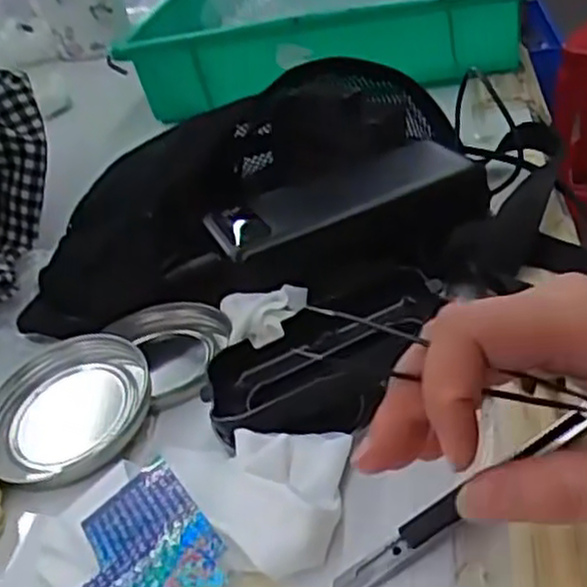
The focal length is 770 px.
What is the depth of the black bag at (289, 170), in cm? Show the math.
Opposite edges: (37, 279), (487, 184)
Physical size: about 27.7 cm
Apparent size = sqrt((487 - 37)^2 + (279 - 184)^2) = 460 px
Depth = focal length * physical size / apparent size = 770 * 27.7 / 460 = 46.4 cm
